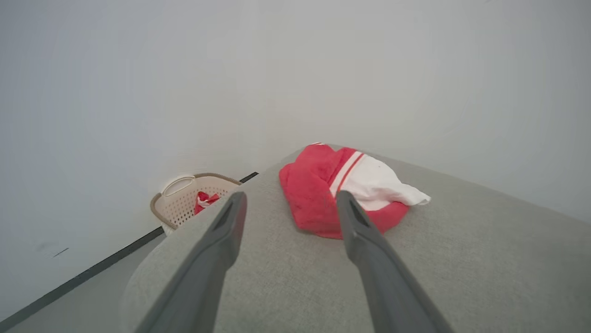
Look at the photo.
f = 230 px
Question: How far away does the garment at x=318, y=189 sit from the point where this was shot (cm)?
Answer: 24.5 cm

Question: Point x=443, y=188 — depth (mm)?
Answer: 382 mm

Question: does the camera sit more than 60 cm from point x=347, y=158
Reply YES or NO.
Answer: NO

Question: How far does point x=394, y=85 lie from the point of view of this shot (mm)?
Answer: 550 mm

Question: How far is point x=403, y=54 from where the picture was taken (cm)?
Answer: 51.7 cm

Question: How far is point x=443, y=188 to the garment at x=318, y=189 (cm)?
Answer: 26.5 cm

